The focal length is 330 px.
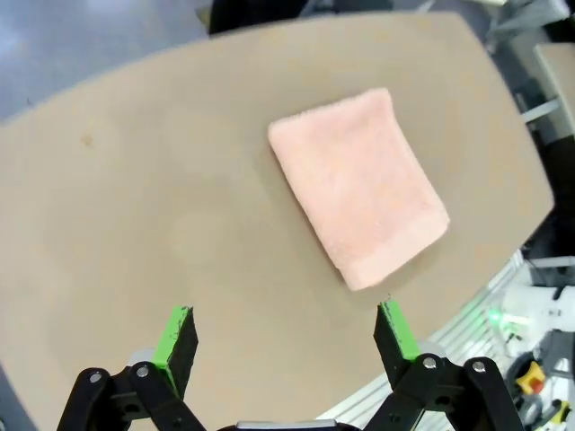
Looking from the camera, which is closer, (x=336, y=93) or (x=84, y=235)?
(x=84, y=235)

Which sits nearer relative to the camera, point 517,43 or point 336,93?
point 336,93

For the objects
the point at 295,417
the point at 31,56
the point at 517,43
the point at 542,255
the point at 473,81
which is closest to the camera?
the point at 295,417

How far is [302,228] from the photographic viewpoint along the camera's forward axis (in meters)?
0.446

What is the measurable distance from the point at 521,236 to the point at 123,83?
0.827 metres

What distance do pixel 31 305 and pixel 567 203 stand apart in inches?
95.35

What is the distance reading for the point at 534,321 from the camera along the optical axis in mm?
617

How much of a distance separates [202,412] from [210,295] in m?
0.160

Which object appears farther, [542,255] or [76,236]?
[542,255]

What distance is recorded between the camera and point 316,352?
42.5cm

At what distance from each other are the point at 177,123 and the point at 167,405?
1.323 feet

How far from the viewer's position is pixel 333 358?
16.94 inches

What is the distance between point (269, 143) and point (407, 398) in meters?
0.409

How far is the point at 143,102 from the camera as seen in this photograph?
405mm

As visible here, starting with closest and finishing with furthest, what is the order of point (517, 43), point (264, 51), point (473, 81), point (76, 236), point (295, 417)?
point (76, 236) < point (295, 417) < point (264, 51) < point (473, 81) < point (517, 43)

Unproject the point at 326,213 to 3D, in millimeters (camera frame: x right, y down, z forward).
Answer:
(51, -10, 411)

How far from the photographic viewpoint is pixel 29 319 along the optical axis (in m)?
0.314

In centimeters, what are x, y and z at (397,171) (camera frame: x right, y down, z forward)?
(16.0, -7.2, 44.7)

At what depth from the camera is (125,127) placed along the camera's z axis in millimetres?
393

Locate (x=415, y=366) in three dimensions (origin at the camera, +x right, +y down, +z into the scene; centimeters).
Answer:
(4.2, 4.8, 9.4)

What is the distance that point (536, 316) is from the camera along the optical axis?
0.610 meters

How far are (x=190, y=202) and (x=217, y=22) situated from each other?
97.8 cm

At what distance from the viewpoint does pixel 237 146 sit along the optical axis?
0.436 metres
